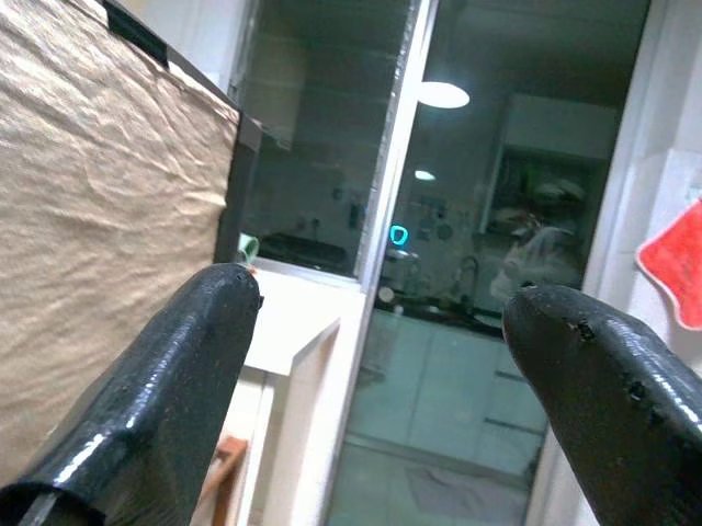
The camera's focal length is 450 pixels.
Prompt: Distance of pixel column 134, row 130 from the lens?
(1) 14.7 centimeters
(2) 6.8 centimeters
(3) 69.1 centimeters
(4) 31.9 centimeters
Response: 4

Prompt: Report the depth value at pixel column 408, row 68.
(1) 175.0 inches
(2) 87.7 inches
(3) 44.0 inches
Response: 3

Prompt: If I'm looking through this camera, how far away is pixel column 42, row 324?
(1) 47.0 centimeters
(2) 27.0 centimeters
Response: 2

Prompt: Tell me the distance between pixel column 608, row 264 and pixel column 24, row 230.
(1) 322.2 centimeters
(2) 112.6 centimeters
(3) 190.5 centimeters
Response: 2

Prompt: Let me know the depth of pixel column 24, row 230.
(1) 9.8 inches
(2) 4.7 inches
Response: 1

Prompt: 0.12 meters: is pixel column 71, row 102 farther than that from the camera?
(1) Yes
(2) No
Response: 1

